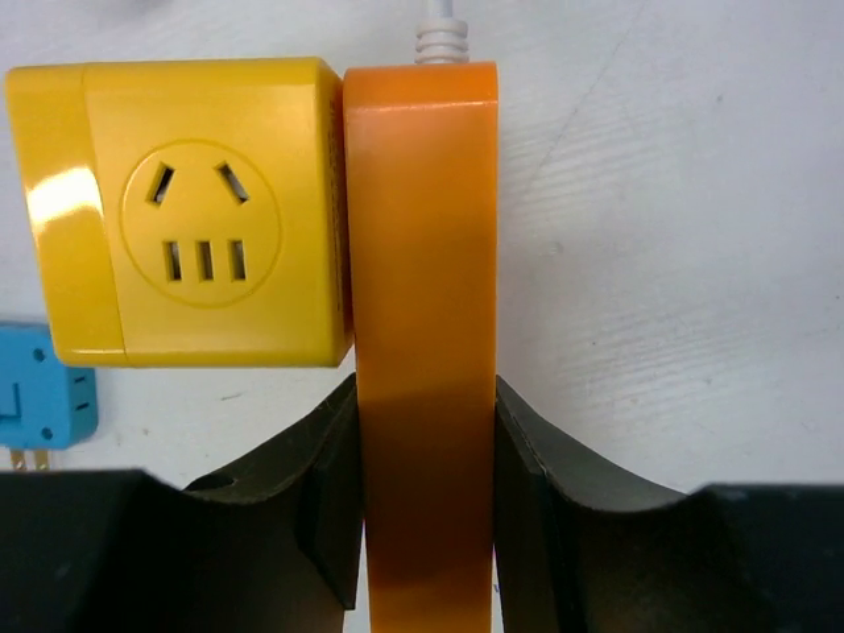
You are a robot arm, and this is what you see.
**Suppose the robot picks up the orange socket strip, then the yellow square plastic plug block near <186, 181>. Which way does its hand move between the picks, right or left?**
Left

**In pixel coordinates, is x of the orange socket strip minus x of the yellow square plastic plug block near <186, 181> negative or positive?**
Positive

